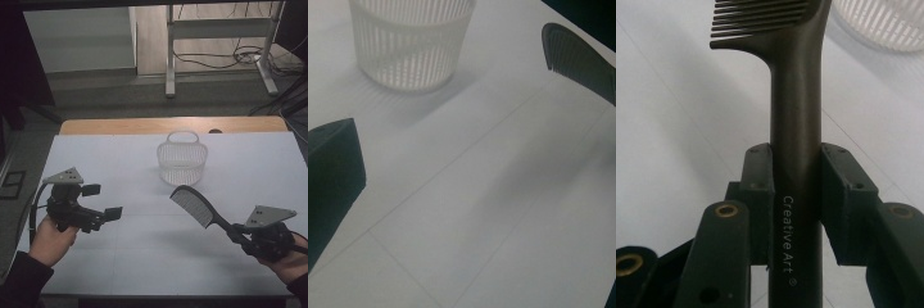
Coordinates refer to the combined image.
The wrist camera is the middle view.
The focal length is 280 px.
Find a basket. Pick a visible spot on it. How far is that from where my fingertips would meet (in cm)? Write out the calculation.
Where the fingertips would meet: at (496, 141), depth ≈ 10.8 cm
Basket: at (409, 39), depth ≈ 26.4 cm
Ahead = object depth − fingertip depth = 26.4 − 10.8 = 15.6 cm
Right of the fingertips ≈ -7.5 cm
Down from the fingertips ≈ -10.5 cm
Total distance = √(ahead² + right² + down²) = √(15.6² + (-7.5)² + (-10.5)²) = 20.2 cm
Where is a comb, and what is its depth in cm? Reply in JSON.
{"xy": [580, 60], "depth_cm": 23.3}
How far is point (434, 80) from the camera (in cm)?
33.3
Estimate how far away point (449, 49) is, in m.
0.308
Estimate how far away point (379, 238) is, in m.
0.231
